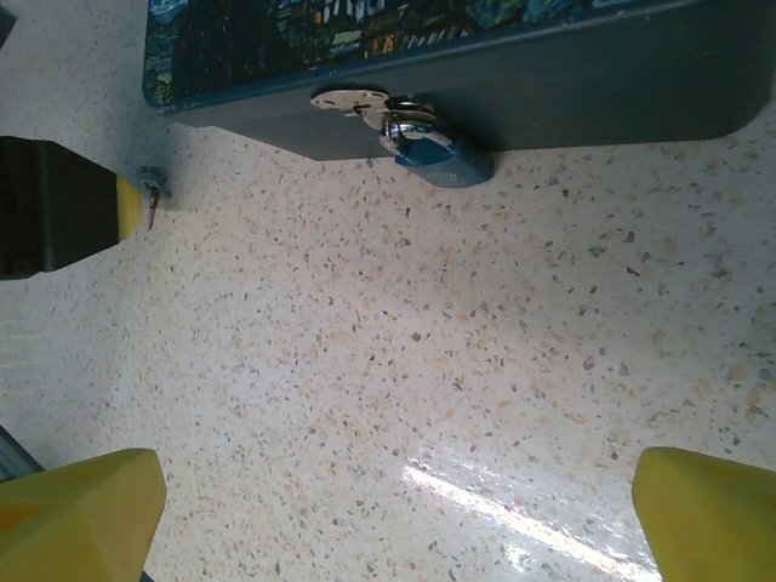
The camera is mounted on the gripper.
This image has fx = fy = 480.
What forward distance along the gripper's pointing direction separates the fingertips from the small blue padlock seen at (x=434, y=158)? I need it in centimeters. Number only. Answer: 8.3
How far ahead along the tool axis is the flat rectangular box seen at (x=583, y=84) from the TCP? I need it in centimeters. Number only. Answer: 4.3
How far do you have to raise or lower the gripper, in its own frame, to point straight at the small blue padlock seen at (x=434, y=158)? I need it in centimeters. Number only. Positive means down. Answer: -4.5
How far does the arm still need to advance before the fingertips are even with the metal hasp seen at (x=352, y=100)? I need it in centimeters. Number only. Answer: 6.0
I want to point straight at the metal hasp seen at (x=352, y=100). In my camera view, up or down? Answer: up
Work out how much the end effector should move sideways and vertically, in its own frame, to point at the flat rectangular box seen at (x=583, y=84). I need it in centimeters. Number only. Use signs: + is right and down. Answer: [4.0, -6.8]
